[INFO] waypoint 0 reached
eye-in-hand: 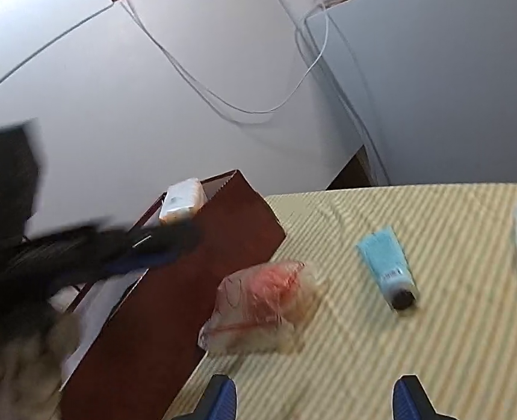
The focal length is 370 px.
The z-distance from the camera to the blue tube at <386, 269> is 26.2 centimetres.
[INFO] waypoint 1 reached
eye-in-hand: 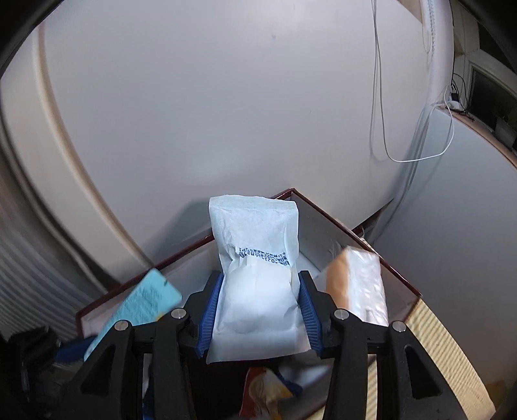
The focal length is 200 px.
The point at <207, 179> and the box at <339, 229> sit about 13.1 centimetres from each other.
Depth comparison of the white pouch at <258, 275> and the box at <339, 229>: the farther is the box.
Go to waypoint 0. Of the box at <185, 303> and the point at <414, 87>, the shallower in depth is the box at <185, 303>.
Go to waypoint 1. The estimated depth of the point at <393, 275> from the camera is 14.2 centimetres.
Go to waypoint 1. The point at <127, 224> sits 14.9 centimetres from the camera.
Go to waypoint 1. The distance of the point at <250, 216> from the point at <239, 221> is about 0.8 centimetres.
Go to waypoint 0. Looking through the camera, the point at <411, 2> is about 51.4 centimetres away.
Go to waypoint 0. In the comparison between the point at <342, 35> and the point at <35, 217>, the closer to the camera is the point at <35, 217>.
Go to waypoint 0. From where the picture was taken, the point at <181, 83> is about 55.0 centimetres away.
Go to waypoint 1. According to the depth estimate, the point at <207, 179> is 16.7 centimetres from the camera.
